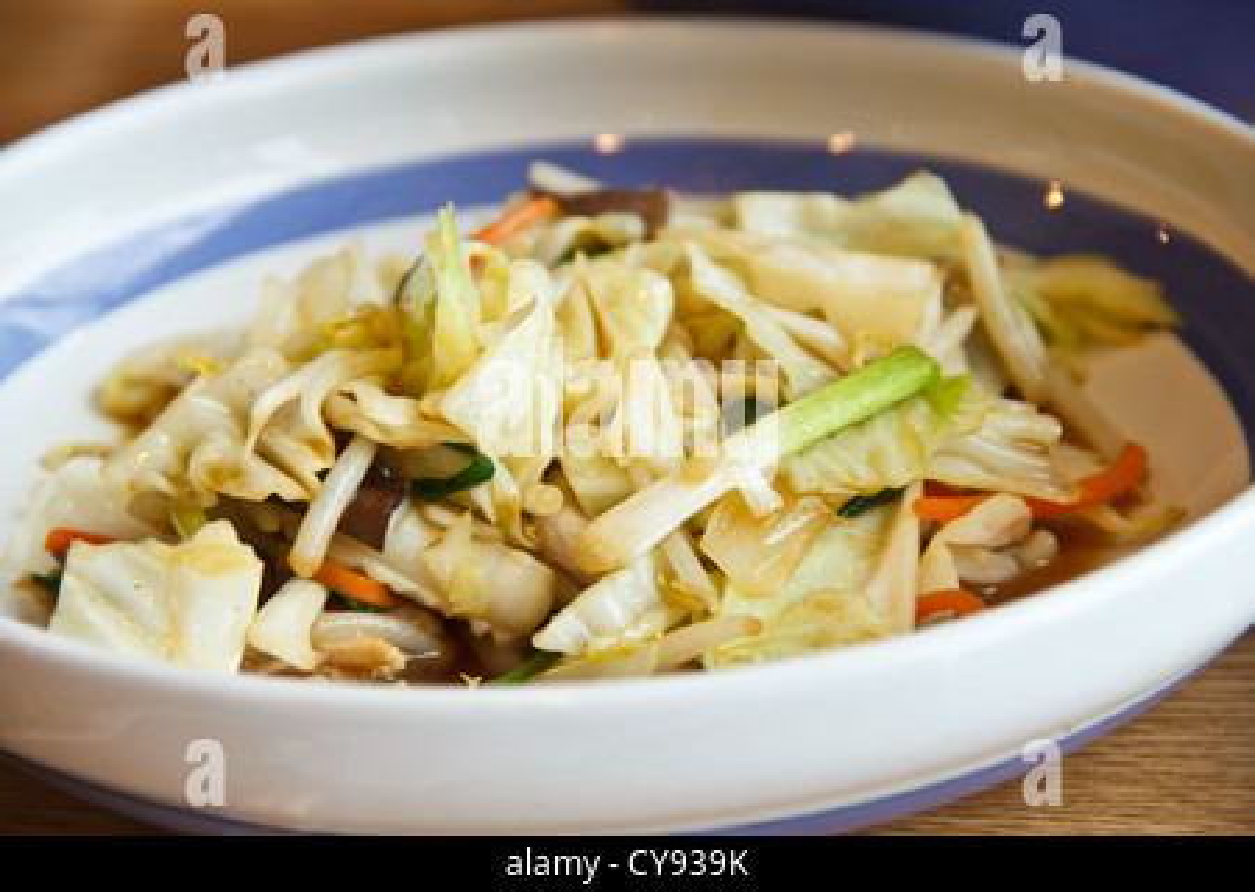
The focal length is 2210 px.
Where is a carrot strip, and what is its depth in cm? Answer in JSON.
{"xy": [1044, 508], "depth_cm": 36.0}
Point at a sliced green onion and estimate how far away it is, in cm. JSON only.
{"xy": [751, 458], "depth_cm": 33.8}
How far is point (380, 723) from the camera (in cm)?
26.9
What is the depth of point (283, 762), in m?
0.27
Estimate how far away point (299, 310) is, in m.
0.39
